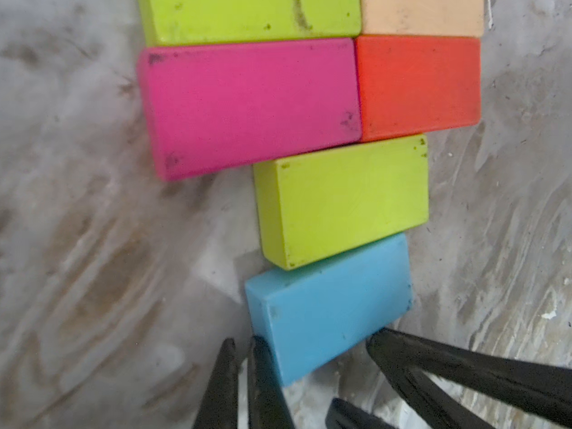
required jaw opening for the light blue block @ (320, 306) = 1.2in
the lime green block @ (335, 198) physical width = 1.2in
estimated depth of the light blue block @ (320, 306) = 3.6in
the magenta block @ (242, 104) depth estimate = 3.0in
depth to the lime green block @ (335, 198) = 3.6in
